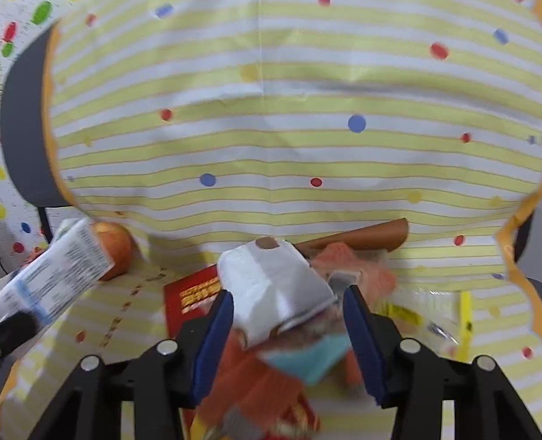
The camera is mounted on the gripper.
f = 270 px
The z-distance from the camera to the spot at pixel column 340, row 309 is 161 millimeters.
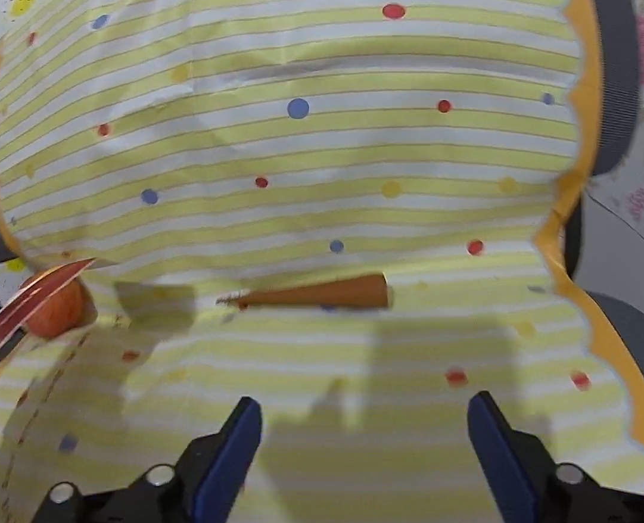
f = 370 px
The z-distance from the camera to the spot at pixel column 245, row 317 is 280 millimeters.
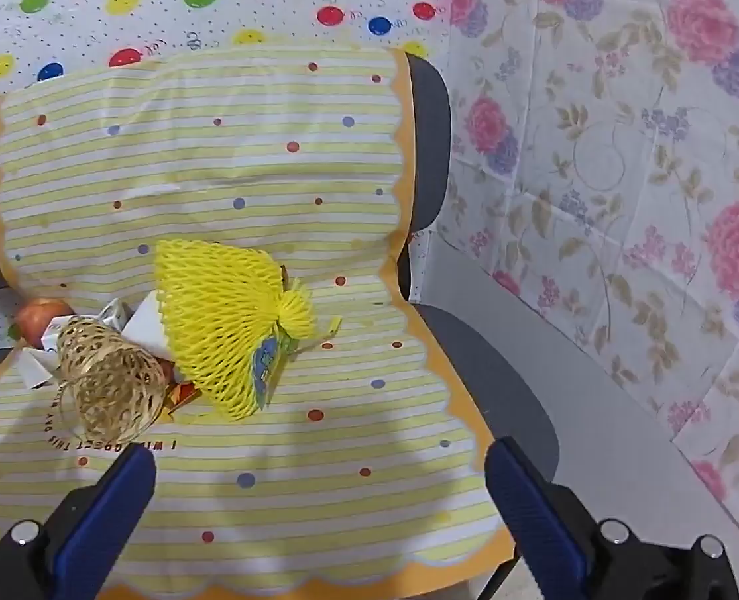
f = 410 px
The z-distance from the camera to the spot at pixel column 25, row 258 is 403 millimeters.
